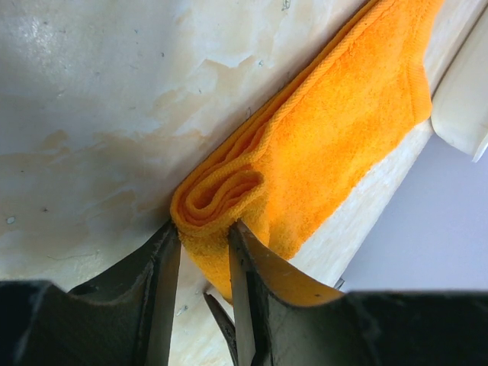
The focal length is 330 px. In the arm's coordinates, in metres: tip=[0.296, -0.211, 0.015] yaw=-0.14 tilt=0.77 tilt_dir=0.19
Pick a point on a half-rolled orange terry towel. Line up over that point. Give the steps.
Half-rolled orange terry towel: at (275, 179)
Going straight down, the gripper lands at: (201, 225)
Offset right in the picture ≈ 0.047 m
Offset up in the picture ≈ 0.006 m
Picture right, in the arm's axes = (cos(yaw), sin(yaw)) = (cos(-0.14), sin(-0.14)) = (0.990, -0.140)
Picture up, in the arm's axes = (-sin(yaw), cos(yaw)) = (0.140, 0.990)
Move = offset right × picture right + offset up × picture up = 0.047 × (0.990, -0.140) + 0.006 × (0.140, 0.990) = (0.047, -0.001) m
Goal = tip + move = (0.296, -0.211) + (0.047, -0.001) = (0.343, -0.212) m
Length of the move = √(0.047² + (-0.001)²) = 0.047 m
Lined up before the move (within 0.02 m)? 0.047 ≥ 0.02, so no
